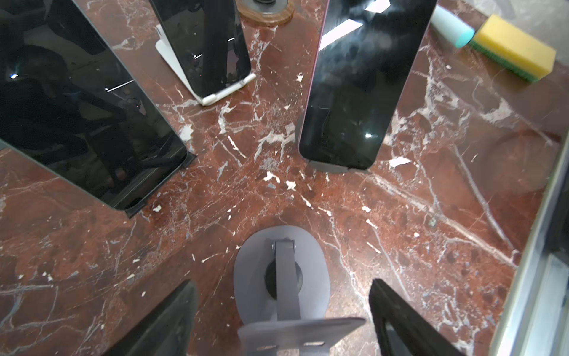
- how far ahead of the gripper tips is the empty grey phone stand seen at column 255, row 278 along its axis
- The empty grey phone stand seen at column 255, row 278: 5.7 cm.
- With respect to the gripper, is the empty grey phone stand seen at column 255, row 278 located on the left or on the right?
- From what I can see, left.
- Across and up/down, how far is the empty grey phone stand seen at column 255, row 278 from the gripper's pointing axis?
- The alignment correction needed for the empty grey phone stand seen at column 255, row 278 in gripper coordinates is 2.3 cm left and 6.3 cm down.
